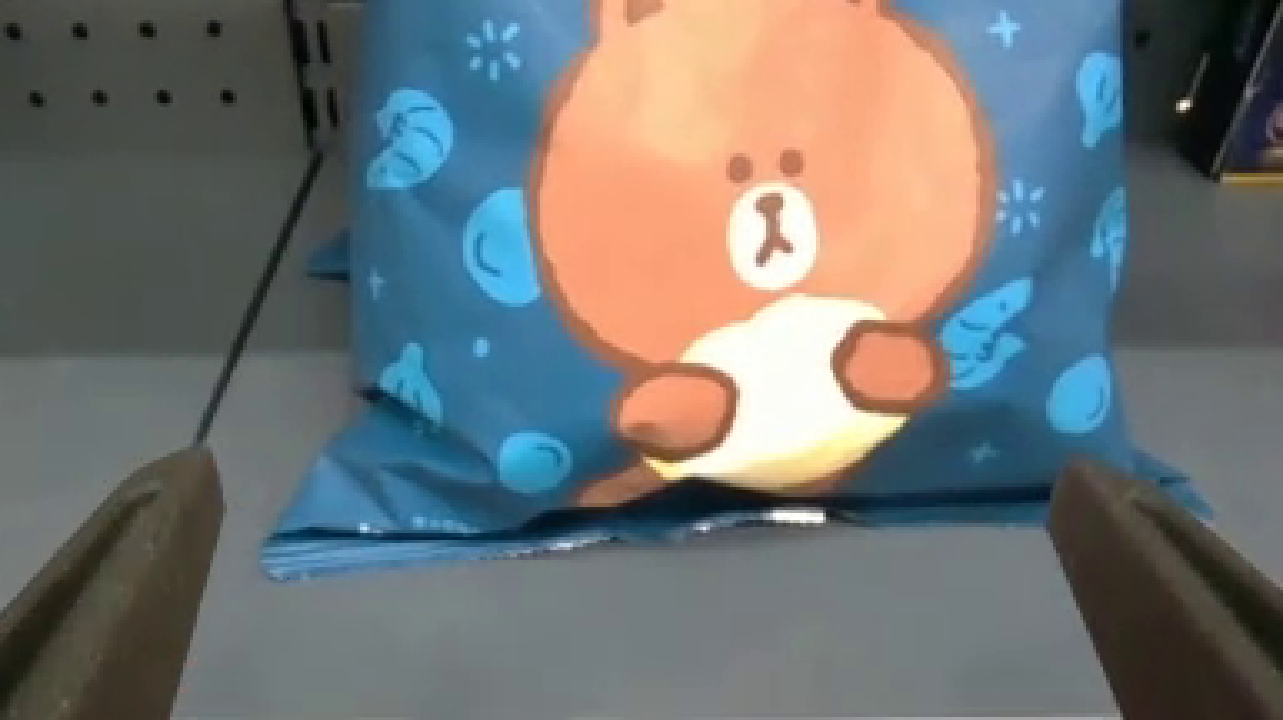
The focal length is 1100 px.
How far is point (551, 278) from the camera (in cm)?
21.1
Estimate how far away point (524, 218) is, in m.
0.208
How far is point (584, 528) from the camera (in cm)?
25.6
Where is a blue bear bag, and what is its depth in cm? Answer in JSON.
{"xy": [738, 241], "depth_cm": 21.3}
